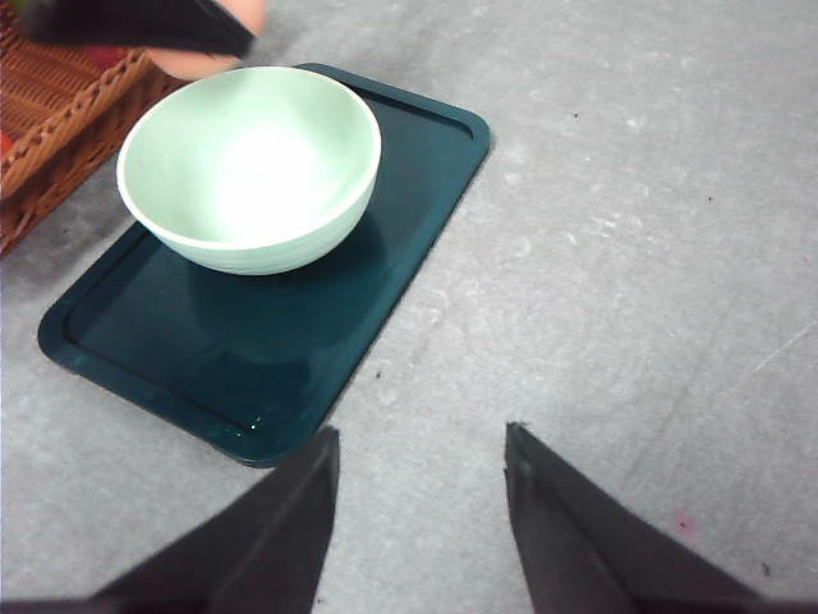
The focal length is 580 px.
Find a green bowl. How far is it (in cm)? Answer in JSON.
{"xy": [248, 172], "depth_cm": 34.9}
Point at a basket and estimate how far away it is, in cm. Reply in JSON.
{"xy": [69, 111], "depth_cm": 31.6}
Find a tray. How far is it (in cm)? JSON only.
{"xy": [246, 361], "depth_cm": 30.0}
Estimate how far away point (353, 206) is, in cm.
28.5
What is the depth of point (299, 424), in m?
0.278
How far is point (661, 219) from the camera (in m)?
0.358
